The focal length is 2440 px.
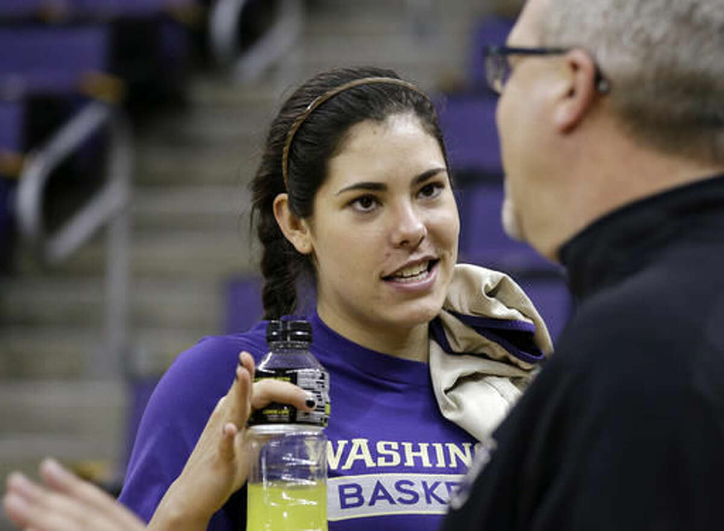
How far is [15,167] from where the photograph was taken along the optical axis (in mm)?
9867

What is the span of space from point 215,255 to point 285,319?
7.69 metres

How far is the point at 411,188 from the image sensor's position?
142 inches

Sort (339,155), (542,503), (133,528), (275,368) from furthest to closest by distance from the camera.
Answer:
1. (339,155)
2. (275,368)
3. (133,528)
4. (542,503)

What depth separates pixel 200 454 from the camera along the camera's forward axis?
119 inches

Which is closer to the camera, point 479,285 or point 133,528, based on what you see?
point 133,528

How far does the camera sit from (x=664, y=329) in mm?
1789

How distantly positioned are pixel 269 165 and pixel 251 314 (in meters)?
4.87

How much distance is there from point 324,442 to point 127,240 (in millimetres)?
7998

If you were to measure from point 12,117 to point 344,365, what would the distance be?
6.88m

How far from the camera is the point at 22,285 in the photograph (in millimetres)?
11016

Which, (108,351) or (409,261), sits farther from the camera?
(108,351)

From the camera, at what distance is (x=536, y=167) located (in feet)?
6.93

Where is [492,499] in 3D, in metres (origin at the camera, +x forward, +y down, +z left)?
(1.90, 0.18, -0.10)

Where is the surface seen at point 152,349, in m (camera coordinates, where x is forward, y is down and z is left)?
(10.08, 0.35, 0.87)

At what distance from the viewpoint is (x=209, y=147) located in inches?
487

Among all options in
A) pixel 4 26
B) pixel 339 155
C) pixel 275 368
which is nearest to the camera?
pixel 275 368

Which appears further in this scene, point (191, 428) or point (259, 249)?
point (259, 249)

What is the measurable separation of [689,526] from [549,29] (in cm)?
56

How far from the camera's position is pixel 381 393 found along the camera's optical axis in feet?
12.0

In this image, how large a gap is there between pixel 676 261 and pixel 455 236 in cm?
178

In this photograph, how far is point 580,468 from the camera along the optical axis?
1778 mm

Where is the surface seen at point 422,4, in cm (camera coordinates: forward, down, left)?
(1317, -141, -32)
